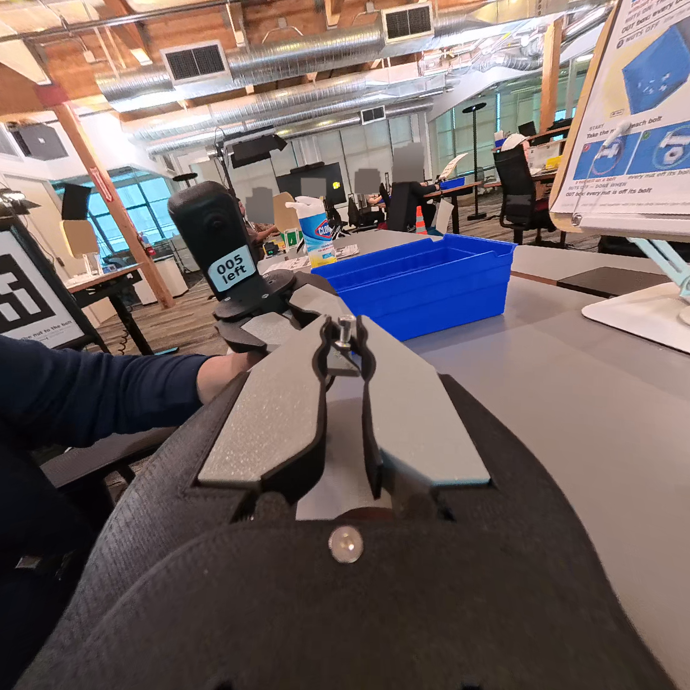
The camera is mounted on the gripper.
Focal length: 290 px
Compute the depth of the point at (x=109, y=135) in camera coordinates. 174.7 in
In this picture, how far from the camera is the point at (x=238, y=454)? 2.7 in
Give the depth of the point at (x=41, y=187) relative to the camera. 166.7 in
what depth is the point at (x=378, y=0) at 153.6 in
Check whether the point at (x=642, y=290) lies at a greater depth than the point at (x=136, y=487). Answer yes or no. Yes
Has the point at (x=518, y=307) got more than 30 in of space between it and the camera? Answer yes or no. No
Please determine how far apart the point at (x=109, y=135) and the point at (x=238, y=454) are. 256.6 in
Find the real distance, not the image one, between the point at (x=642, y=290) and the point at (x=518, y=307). 6.1 in
